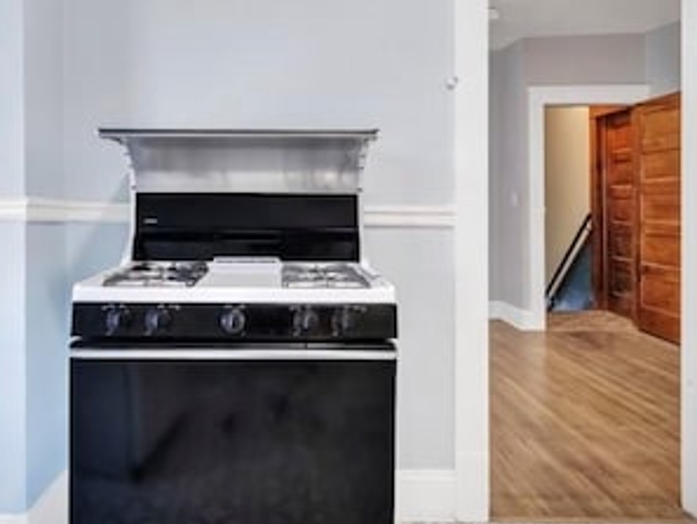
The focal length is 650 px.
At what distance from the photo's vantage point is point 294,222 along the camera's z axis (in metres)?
2.09

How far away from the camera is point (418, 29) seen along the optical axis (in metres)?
2.29

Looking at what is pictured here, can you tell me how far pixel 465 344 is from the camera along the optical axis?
2.37 metres

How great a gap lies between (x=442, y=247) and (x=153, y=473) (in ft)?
4.16

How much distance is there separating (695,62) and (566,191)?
5.72m

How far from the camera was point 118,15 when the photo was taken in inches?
86.3

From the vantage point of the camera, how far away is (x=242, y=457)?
1565 mm

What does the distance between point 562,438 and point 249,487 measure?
214 centimetres

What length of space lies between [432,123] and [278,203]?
0.65 metres

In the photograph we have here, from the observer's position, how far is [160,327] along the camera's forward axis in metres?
1.52

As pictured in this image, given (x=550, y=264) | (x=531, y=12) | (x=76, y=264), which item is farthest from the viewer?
(x=550, y=264)

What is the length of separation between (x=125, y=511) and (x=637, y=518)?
181cm

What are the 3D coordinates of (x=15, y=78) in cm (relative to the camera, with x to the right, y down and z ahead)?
(-100, -55, 184)

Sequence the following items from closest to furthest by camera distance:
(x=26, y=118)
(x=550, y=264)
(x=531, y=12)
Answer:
(x=26, y=118), (x=531, y=12), (x=550, y=264)

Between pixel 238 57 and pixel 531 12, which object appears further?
pixel 531 12

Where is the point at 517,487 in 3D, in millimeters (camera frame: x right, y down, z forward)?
(643, 868, 2692)

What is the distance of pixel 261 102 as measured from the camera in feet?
7.42

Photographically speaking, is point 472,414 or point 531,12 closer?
point 472,414

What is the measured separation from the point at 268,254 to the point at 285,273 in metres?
0.24

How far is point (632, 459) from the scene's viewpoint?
303 cm

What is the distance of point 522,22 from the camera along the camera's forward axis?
18.1 feet

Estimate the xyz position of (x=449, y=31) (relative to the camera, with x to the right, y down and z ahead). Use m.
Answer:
(0.35, -0.82, 2.30)

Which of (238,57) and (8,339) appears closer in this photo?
(8,339)
